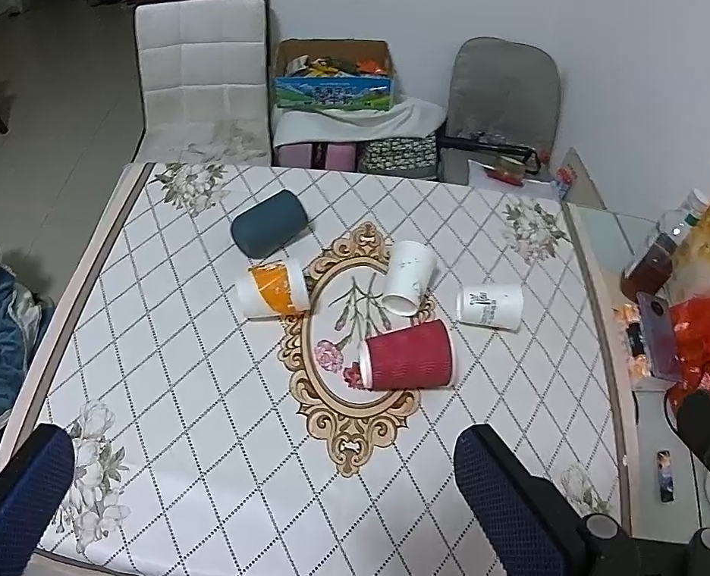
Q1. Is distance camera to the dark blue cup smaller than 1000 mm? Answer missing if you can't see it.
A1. Yes

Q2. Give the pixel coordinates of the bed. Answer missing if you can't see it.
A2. missing

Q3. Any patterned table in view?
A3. Yes

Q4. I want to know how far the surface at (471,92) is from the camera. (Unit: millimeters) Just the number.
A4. 1406

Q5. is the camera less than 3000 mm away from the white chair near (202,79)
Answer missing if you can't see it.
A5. Yes

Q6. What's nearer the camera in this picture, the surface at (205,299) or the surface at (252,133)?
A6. surface at (205,299)

